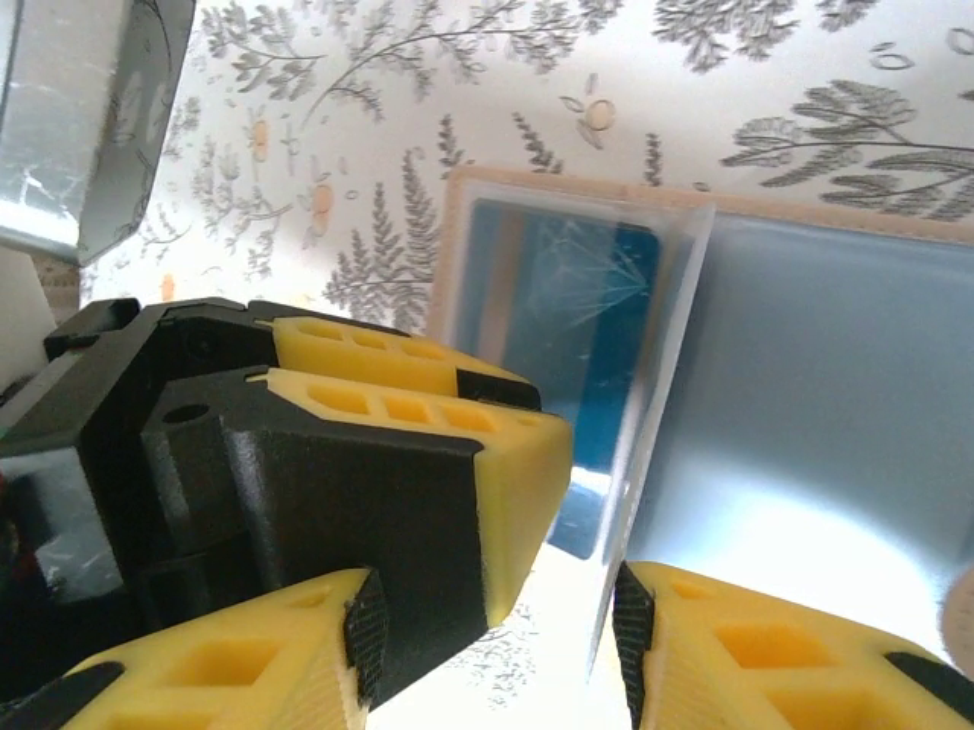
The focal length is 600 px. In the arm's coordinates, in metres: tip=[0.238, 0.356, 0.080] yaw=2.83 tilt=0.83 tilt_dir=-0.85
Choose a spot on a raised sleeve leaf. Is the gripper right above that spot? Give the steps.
Raised sleeve leaf: at (609, 350)
Going straight down, the gripper lands at: (526, 577)
Offset right in the image ≈ -0.020 m (as if seen from straight overhead; perspective puts the point's pixel right of the landing spot)
Offset up in the image ≈ 0.036 m
Image right, in the arm's axes = (cos(yaw), sin(yaw)) = (cos(2.83), sin(2.83)) = (-0.952, 0.307)
Image up, in the arm's axes = (-sin(yaw), cos(yaw)) = (-0.307, -0.952)
Move = offset right * image right + offset up * image up = -0.020 * (-0.952, 0.307) + 0.036 * (-0.307, -0.952) = (0.008, -0.040) m
New position = tip + move = (0.238, 0.356) + (0.008, -0.040) = (0.246, 0.316) m
Length of the move = sqrt(0.008^2 + (-0.040)^2) = 0.041 m
Lined up (within 0.02 m)? 0.041 >= 0.02, so no
